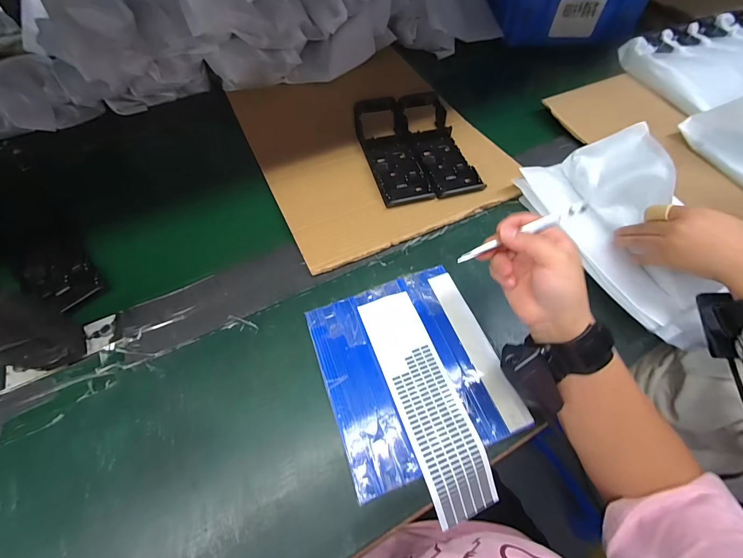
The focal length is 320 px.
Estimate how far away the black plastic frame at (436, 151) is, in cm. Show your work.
Edges: (410, 95), (462, 194)
Actual span ≈ 18.6 cm
Span in the image = √((462 − 410)² + (194 − 95)²) = 112 px
Distance from the camera = focal length × actual span / span in the image = 320 × 18.6 / 112 = 53.1 cm
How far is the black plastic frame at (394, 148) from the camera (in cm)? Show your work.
Edges: (369, 98), (409, 203)
Actual span ≈ 18.0 cm
Span in the image = √((409 − 369)² + (203 − 98)²) = 112 px
Distance from the camera = focal length × actual span / span in the image = 320 × 18.0 / 112 = 51.4 cm
